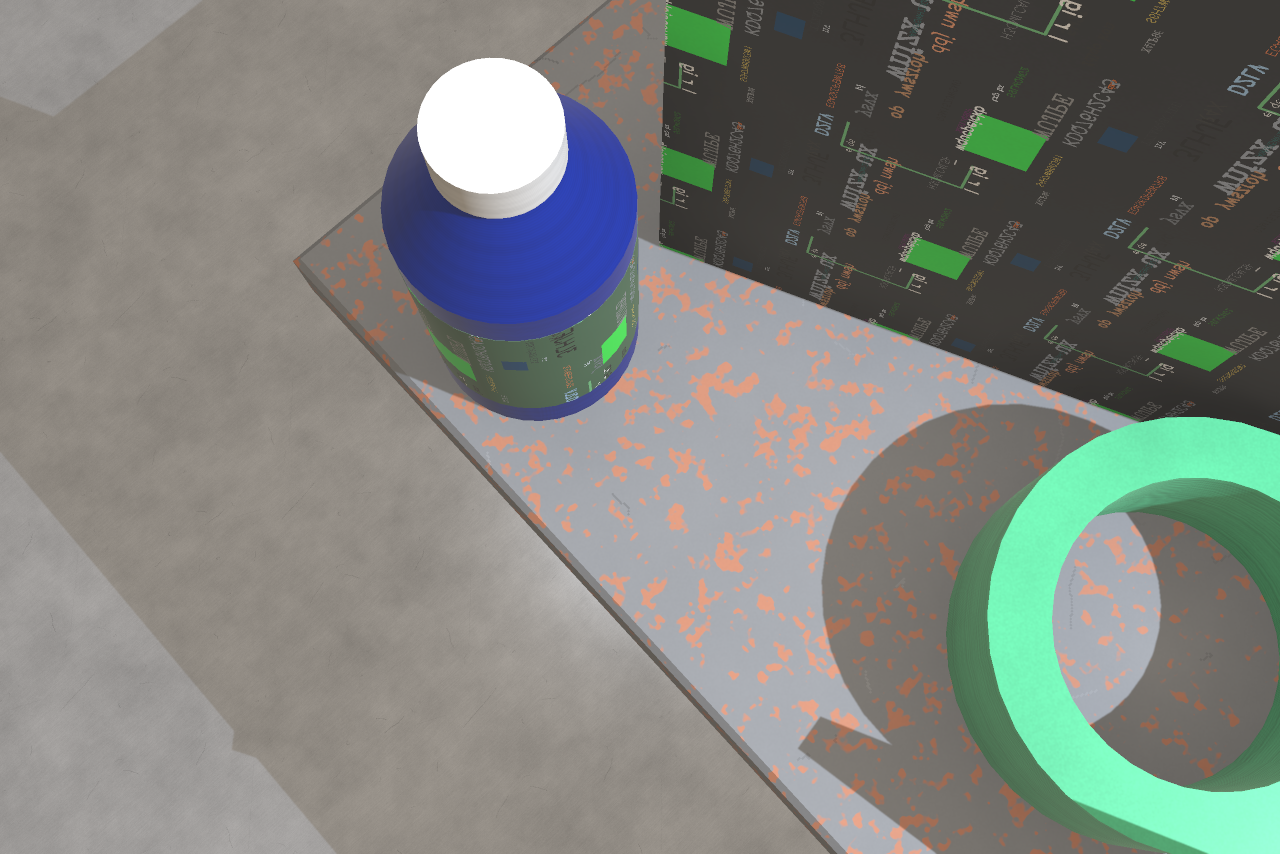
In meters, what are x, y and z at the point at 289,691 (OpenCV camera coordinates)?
(-0.258, 0.195, 1.034)

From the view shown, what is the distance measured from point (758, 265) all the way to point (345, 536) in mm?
721

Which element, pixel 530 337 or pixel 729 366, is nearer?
pixel 530 337

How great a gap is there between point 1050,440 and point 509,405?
15.4 centimetres

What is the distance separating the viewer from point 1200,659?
0.387m

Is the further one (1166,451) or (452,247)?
(1166,451)

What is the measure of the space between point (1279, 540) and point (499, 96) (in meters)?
0.232

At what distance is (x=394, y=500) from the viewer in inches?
42.05

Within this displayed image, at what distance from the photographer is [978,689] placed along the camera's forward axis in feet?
1.173

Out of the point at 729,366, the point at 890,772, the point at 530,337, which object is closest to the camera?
the point at 530,337

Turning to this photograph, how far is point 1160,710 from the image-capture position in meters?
0.384

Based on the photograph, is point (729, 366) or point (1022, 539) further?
point (729, 366)

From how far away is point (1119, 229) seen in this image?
0.987 ft

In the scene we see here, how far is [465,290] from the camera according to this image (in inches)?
12.24

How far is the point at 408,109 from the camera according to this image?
1.145m

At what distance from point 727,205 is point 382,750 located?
29.49 inches

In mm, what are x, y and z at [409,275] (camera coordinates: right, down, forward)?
(-52, -34, 317)

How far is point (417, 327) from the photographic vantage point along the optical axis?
0.410 metres

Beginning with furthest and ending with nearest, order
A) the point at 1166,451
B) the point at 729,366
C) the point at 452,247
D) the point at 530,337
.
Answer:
1. the point at 729,366
2. the point at 1166,451
3. the point at 530,337
4. the point at 452,247

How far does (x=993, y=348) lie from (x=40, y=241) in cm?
93.6

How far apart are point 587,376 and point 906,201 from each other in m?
0.098

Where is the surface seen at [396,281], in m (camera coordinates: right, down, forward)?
(-0.072, -0.043, 0.413)

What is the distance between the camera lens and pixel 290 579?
3.458 ft
